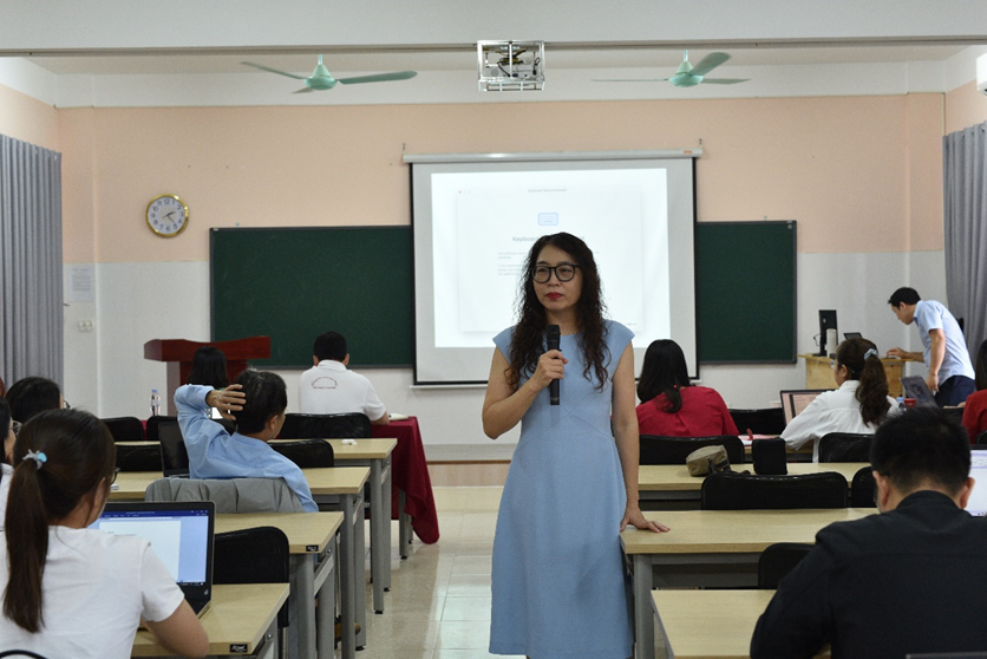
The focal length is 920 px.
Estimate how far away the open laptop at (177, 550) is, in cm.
205.9
